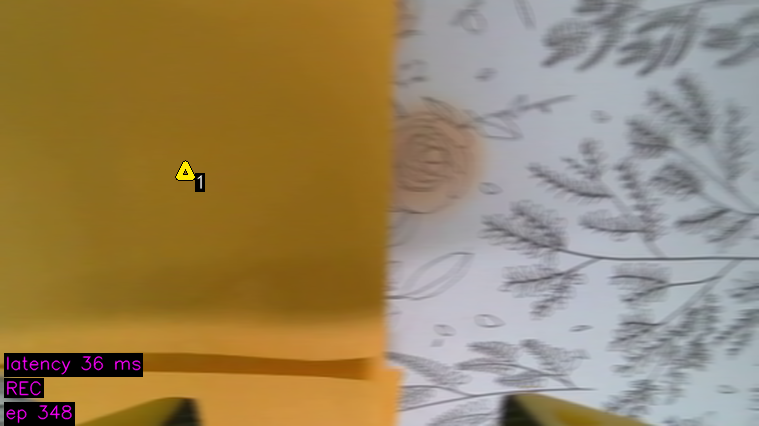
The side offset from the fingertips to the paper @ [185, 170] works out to 38 millimetres left.
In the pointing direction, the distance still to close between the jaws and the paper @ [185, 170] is 46 millimetres.
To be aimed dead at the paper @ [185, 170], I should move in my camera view up.
